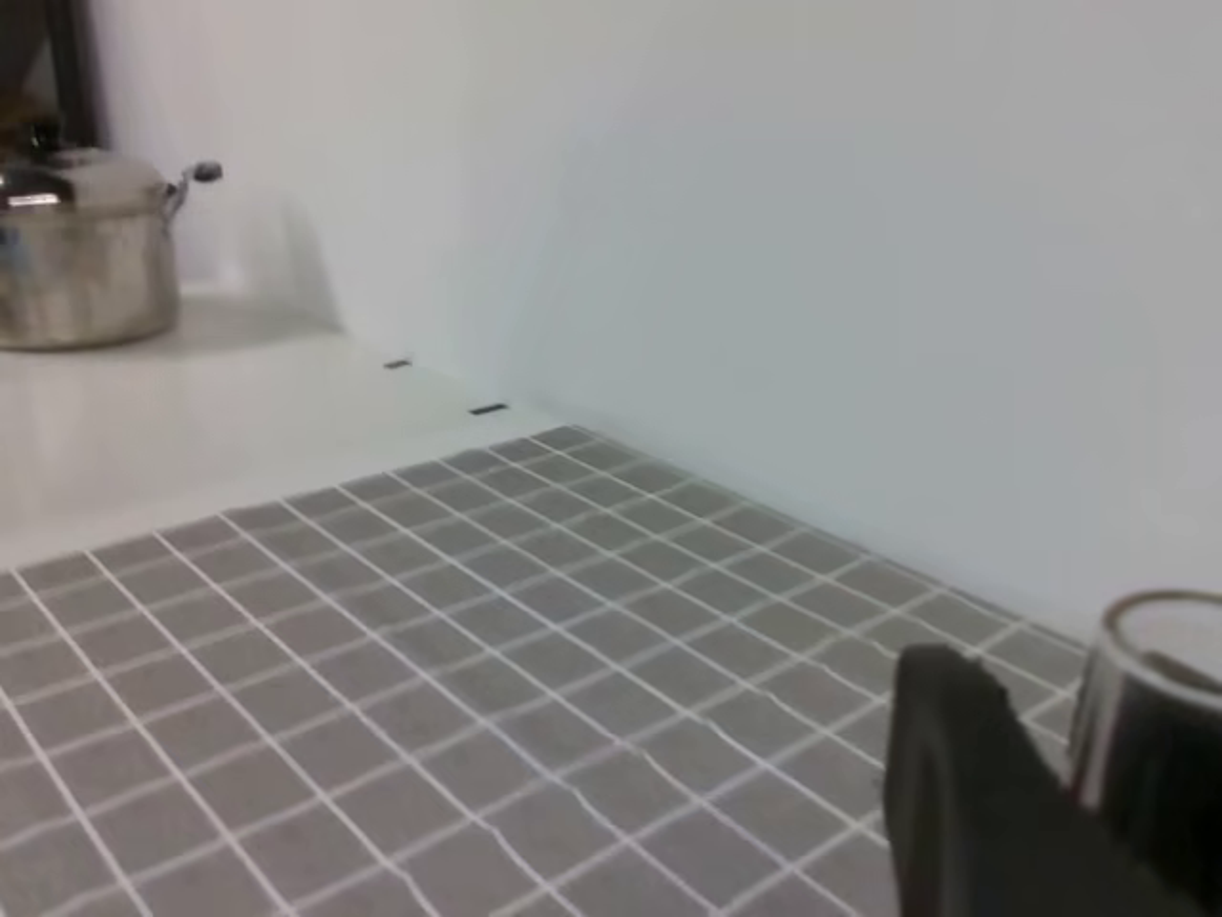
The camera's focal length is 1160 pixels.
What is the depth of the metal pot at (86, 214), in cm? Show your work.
Physical span ~ 18.5 cm
Edges: (111, 153), (111, 342)
Apparent span = 342 - 153 = 189 px
Distance from the camera = focal length * physical span / apparent span = 1160 * 18.5 / 189 = 113.5 cm
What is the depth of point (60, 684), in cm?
52.7
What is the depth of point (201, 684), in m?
0.530
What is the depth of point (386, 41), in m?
0.964
